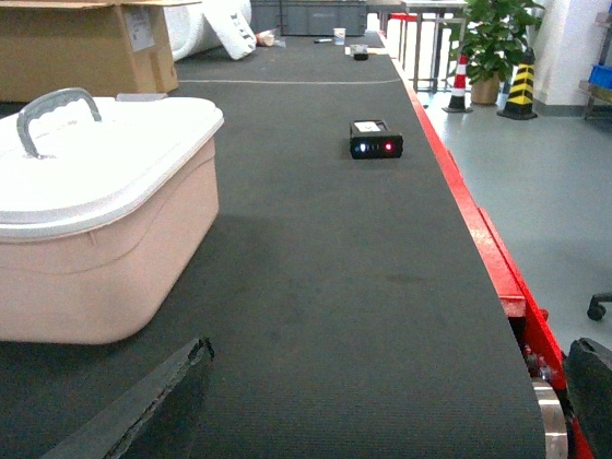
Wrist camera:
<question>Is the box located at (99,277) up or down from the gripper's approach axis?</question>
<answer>down</answer>
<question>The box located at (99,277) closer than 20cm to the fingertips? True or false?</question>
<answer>false</answer>
